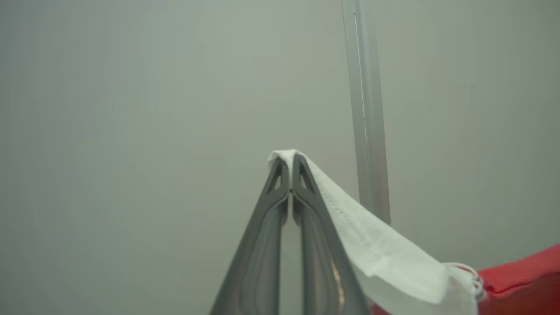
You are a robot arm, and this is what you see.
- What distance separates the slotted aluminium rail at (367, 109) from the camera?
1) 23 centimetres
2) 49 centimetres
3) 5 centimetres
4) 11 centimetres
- 2
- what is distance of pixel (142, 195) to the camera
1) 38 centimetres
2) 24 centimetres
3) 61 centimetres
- 1
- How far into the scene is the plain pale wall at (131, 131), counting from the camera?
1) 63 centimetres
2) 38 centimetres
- 2
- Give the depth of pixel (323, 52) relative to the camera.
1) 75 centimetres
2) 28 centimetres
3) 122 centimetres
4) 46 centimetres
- 4
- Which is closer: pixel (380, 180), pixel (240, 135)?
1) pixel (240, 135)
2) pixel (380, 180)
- 1
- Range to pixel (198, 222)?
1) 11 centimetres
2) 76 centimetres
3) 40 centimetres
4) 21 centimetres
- 3
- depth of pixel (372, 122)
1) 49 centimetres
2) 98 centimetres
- 1
